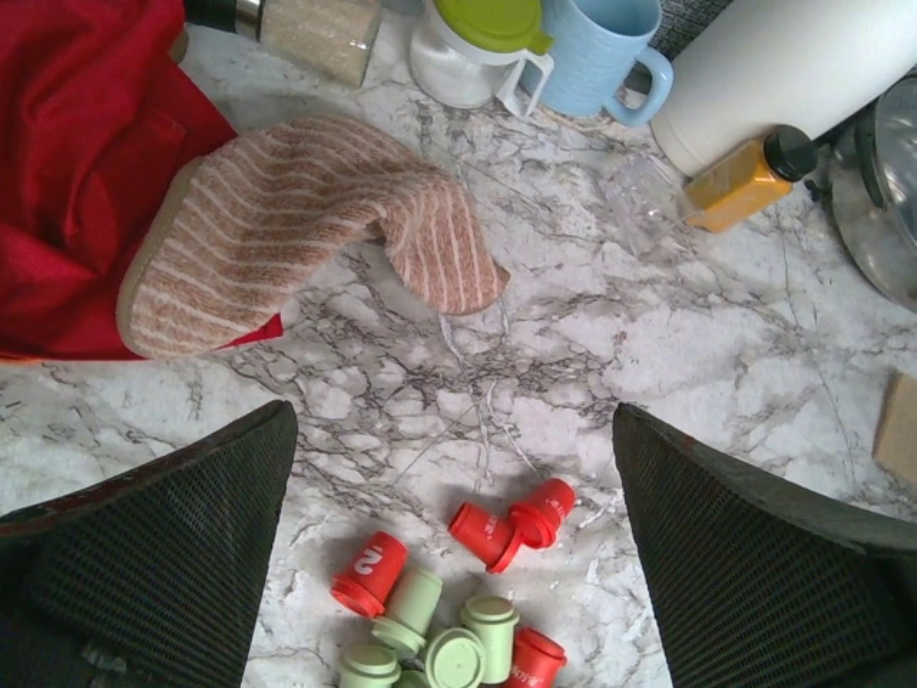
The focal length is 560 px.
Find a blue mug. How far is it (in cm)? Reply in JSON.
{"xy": [599, 36], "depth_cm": 41.6}
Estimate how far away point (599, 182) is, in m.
0.495
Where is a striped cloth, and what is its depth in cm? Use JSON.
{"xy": [260, 211], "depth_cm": 32.8}
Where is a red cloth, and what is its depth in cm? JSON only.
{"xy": [103, 118], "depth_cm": 30.8}
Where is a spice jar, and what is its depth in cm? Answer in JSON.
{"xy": [755, 175], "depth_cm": 44.8}
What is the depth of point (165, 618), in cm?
8.6
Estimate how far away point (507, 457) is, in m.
0.402
